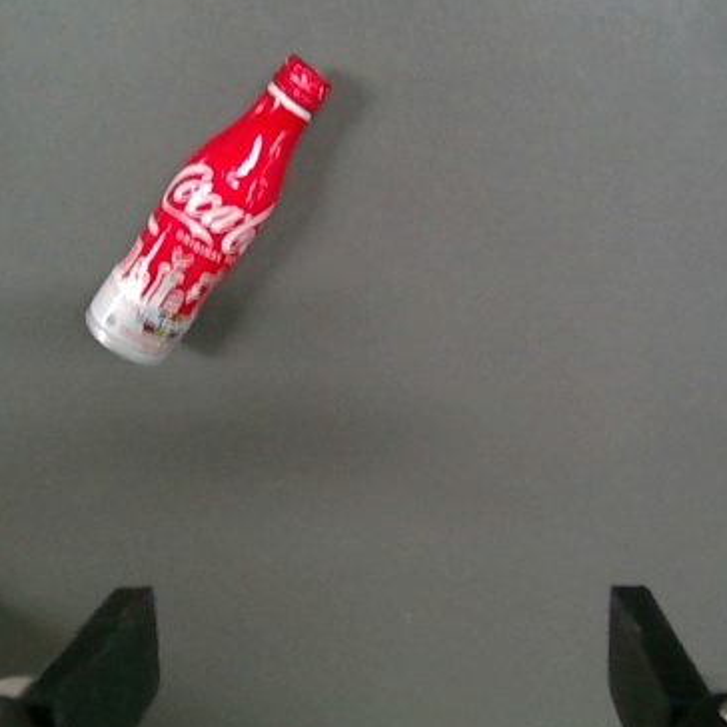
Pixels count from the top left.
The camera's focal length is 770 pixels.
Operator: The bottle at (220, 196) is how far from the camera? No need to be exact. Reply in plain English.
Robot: From where the picture was taken, the bottle at (220, 196) is about 40 cm away.
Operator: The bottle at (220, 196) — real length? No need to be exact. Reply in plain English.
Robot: Tip to tip, the bottle at (220, 196) measures about 19 cm.
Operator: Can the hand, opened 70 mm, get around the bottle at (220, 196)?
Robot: Yes
